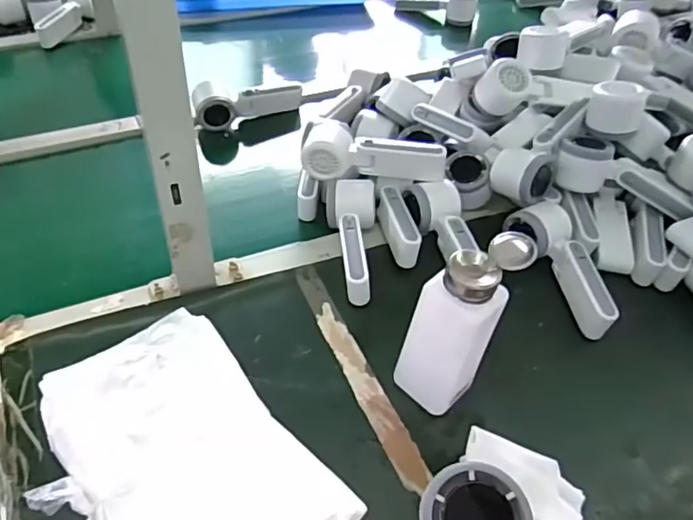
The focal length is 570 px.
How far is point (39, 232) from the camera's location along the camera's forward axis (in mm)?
660

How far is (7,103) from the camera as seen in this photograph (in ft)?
6.588

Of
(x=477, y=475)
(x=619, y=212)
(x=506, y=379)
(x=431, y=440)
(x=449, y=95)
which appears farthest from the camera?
(x=449, y=95)

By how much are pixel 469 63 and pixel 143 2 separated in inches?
18.74

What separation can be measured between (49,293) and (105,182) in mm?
169

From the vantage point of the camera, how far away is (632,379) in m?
0.576

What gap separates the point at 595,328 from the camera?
1.946ft

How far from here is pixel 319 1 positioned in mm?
1178

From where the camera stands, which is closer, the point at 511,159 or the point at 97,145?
the point at 511,159

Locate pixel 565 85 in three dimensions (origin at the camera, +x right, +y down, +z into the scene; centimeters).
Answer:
(27.9, -22.5, 73.9)

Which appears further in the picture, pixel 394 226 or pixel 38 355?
pixel 394 226

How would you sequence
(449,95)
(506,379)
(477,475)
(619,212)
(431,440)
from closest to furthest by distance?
(477,475) < (431,440) < (506,379) < (619,212) < (449,95)

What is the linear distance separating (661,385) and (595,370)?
0.064 meters

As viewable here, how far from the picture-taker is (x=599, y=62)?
0.765 m

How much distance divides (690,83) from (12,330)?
35.20 inches

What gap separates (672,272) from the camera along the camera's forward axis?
0.642 metres

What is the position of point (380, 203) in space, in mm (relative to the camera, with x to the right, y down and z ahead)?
(39, -69, 684)

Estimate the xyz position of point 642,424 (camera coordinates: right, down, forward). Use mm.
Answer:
(271, 150, 546)

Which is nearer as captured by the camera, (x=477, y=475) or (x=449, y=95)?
(x=477, y=475)

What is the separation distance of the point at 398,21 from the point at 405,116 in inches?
22.89

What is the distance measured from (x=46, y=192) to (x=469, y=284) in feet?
1.812

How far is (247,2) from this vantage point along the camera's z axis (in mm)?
1131

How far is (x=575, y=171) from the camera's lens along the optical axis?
2.257 feet
